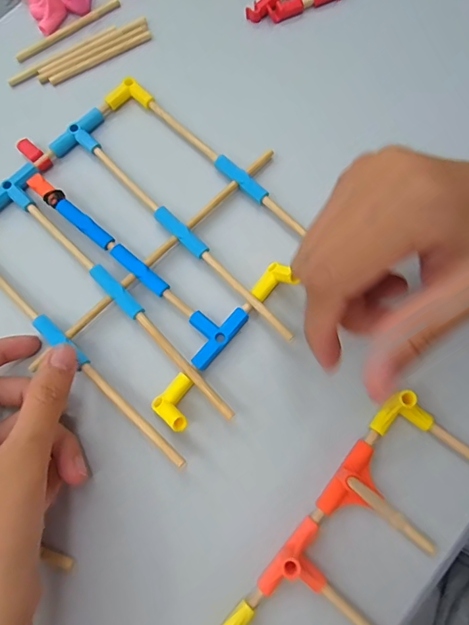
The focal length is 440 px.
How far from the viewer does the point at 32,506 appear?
196 millimetres

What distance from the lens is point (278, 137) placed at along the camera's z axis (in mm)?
319

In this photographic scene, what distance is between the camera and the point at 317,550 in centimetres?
22.8

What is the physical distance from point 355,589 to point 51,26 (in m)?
0.405

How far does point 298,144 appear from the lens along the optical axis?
320 mm

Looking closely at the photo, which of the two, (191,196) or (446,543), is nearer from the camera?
(446,543)

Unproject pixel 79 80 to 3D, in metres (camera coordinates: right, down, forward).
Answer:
(-0.110, -0.165, 0.305)

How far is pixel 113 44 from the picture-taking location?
30.6 cm

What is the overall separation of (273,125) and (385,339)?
0.222 metres

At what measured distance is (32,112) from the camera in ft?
0.996

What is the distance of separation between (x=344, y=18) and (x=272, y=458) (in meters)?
0.308

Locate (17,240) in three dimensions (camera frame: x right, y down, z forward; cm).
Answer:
(-13.7, -4.6, 27.9)

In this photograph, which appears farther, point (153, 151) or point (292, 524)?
point (153, 151)

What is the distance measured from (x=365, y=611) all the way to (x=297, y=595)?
34 millimetres

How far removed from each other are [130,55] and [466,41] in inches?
9.62

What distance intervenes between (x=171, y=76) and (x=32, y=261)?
6.40 inches

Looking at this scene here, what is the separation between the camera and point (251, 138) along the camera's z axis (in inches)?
12.48

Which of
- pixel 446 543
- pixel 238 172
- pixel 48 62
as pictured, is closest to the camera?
pixel 446 543

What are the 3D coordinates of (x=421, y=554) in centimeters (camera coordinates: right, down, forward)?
(9.4, 12.2, 22.2)

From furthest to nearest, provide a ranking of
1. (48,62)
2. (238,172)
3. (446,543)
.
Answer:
(48,62)
(238,172)
(446,543)

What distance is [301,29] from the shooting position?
307mm

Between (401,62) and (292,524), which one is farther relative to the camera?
(401,62)

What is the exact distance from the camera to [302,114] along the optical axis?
1.047 feet
